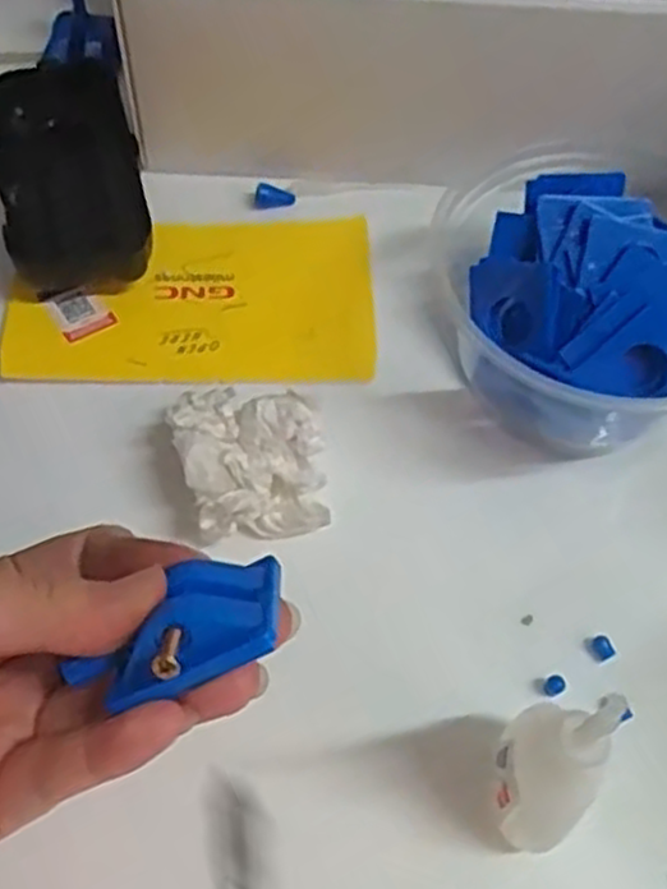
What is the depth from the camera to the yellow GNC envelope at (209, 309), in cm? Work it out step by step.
Edges: (6, 302), (373, 302)
Physical span across the line of sight ≈ 14.0 cm
Span in pixels = 373 − 6 = 367 px
Focal length ≈ 900 px
Depth = focal length × physical span / span in pixels = 900 × 14.0 / 367 = 34.3 cm
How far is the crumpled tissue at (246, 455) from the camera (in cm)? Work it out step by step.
Edges: (172, 446), (322, 446)
Physical span across the line of sight ≈ 5.0 cm
Span in pixels = 322 − 172 = 150 px
Depth = focal length × physical span / span in pixels = 900 × 5.0 / 150 = 30.0 cm
